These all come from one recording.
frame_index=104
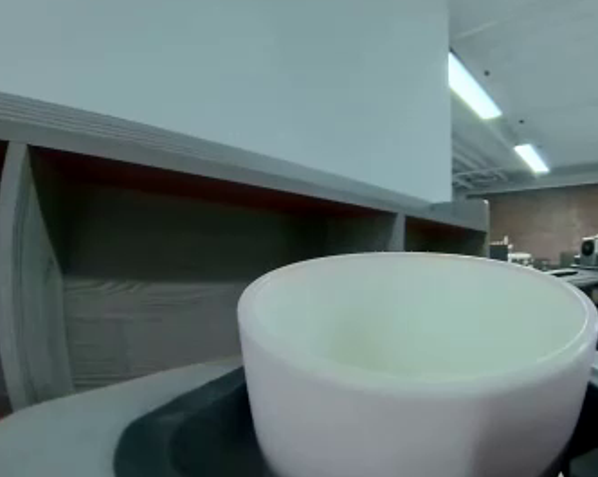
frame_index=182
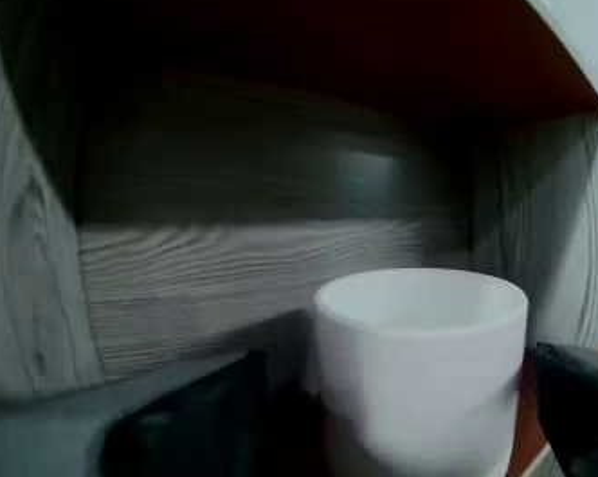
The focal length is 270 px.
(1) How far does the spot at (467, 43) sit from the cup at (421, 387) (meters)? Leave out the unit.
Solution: 0.139
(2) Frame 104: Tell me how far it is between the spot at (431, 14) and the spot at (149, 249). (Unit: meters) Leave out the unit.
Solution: 0.818
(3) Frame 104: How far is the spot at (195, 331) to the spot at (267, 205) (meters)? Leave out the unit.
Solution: 0.160
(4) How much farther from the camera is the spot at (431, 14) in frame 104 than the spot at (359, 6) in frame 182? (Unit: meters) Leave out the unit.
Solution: 0.455
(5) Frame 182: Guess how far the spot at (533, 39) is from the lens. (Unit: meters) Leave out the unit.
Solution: 0.069
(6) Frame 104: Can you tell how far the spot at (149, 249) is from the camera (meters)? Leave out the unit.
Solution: 0.288
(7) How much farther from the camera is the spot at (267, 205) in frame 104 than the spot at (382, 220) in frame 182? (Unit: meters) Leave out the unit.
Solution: 0.104
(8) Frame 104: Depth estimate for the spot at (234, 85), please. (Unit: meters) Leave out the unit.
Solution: 0.328
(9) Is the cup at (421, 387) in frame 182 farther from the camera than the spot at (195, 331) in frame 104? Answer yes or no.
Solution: no
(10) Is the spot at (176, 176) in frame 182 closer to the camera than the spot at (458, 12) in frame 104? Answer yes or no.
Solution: yes
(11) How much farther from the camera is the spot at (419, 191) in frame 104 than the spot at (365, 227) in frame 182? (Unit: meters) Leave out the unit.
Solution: 0.317
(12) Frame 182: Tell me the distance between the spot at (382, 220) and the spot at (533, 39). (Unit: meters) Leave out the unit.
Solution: 0.154
